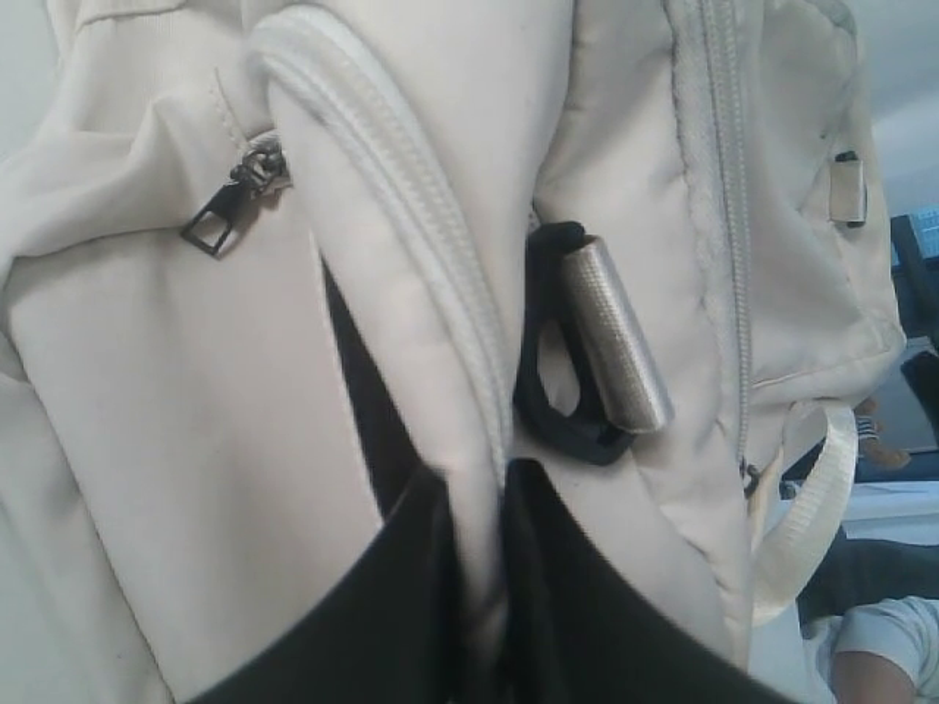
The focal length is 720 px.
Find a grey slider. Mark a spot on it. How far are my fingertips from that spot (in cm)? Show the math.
Where the fingertips would meet: at (477, 512), depth ≈ 12.0 cm
Grey slider: at (637, 404), depth ≈ 14.4 cm
Ahead = object depth - fingertip depth = 14.4 - 12.0 = 2.4 cm
Right of the fingertips ≈ 3.2 cm
Down from the fingertips ≈ -1.5 cm
Total distance = √(ahead² + right² + down²) = √(2.4² + 3.2² + (-1.5)²) = 4.3 cm
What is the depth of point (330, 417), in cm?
22.2
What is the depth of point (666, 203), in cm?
15.5
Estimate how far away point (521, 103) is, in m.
0.119
